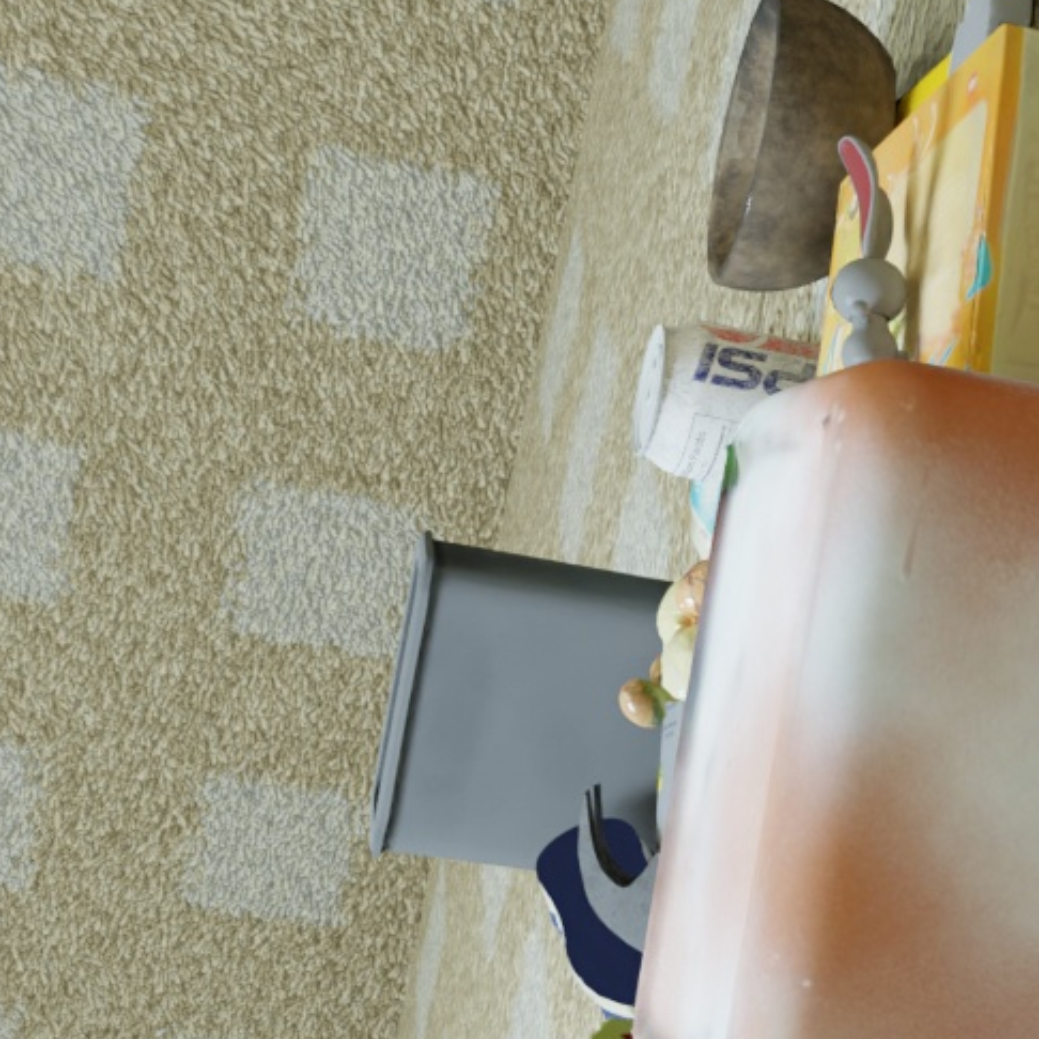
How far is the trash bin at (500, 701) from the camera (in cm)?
122.2
